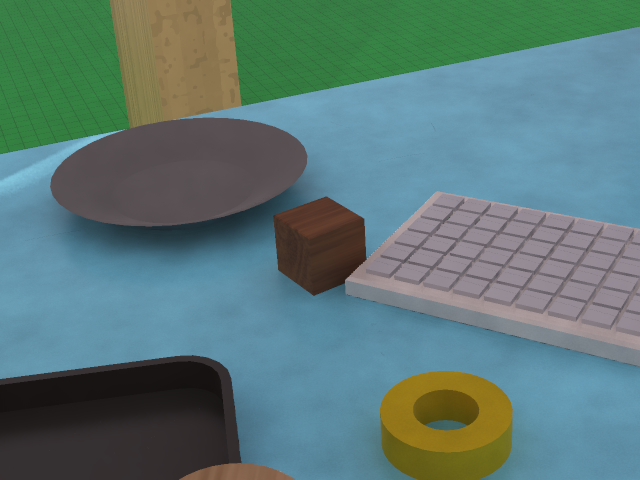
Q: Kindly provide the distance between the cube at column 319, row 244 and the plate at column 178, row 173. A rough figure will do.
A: 212mm
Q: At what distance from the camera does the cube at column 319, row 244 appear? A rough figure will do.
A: 646mm
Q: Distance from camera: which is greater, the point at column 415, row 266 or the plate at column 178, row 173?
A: the plate at column 178, row 173
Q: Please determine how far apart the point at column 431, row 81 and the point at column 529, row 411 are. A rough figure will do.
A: 482mm
